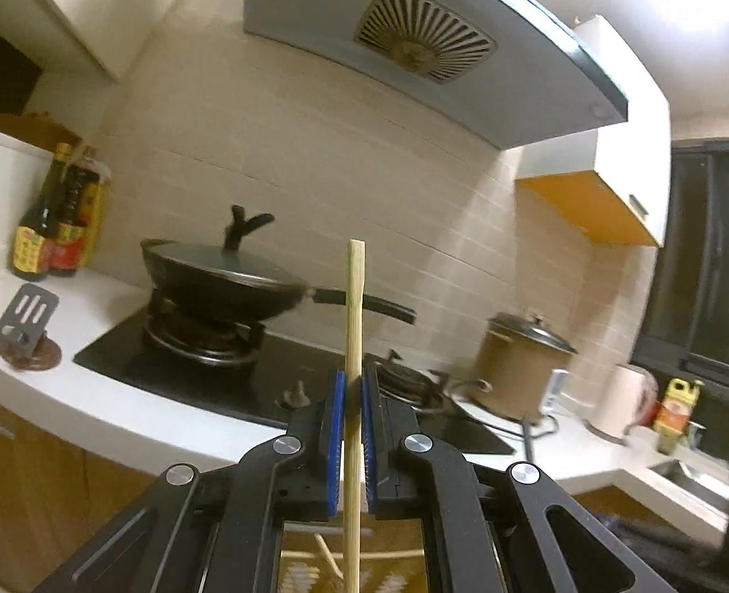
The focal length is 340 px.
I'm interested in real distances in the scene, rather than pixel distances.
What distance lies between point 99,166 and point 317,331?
743 millimetres

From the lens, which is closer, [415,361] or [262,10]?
[262,10]

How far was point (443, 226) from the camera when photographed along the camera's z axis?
3.278 ft

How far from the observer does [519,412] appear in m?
0.766

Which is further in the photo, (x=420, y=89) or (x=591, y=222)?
(x=591, y=222)

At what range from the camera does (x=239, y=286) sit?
18.34 inches

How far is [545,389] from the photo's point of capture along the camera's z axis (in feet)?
2.473

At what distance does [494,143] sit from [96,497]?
1.290 meters

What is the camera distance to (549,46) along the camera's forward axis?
1.568 ft

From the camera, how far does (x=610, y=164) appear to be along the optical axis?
749 mm

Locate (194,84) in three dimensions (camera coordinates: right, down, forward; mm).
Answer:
(-453, -569, 711)

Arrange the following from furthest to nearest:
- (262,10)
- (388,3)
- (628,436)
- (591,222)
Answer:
(591,222) > (628,436) > (262,10) > (388,3)

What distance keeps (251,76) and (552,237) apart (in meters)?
1.150

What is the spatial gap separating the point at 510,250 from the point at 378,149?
1.836 feet

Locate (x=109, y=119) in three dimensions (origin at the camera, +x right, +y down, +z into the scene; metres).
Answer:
(-0.688, -0.482, 0.649)

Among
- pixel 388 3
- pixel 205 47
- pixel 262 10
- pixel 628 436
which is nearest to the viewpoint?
pixel 388 3

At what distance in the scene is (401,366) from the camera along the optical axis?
74.9cm

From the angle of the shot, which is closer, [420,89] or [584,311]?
[420,89]

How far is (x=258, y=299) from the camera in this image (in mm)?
503

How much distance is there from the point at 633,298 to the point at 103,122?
194.3cm

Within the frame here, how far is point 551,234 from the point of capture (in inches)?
45.09

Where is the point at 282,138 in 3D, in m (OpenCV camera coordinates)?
(-0.212, -0.415, 0.818)

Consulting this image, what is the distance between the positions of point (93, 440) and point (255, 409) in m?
0.220
